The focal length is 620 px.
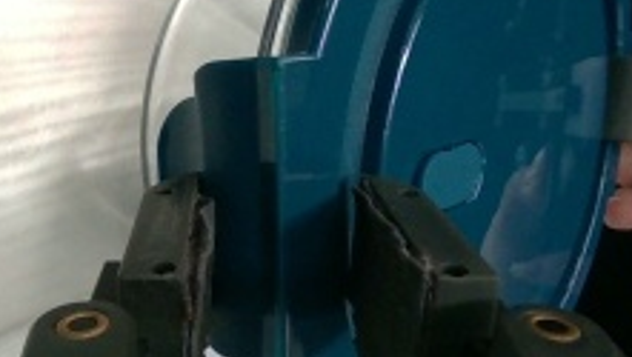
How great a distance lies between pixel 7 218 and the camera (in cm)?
32.0

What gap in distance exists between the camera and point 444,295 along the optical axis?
7.6 cm

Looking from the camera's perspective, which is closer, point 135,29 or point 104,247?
point 104,247

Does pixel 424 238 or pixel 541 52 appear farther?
pixel 541 52

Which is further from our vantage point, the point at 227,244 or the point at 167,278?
the point at 227,244

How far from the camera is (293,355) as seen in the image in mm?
101

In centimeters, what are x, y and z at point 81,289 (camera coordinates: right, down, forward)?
(-13.2, 6.3, 33.2)

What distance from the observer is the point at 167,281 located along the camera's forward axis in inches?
2.78

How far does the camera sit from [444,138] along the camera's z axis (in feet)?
0.49

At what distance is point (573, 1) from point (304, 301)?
0.13m

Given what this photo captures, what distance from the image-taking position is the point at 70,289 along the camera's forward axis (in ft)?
1.07

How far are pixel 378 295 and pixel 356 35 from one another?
42 mm

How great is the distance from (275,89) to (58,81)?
0.33 m

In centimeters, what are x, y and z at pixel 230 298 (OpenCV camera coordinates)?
(-1.4, 2.0, 10.1)

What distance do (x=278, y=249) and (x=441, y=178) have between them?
6.4 centimetres

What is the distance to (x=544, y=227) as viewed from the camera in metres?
0.20

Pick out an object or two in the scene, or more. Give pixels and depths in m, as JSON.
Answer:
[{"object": "glossy teal lid", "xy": [461, 109], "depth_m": 0.153}]

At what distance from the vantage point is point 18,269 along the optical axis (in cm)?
31.2
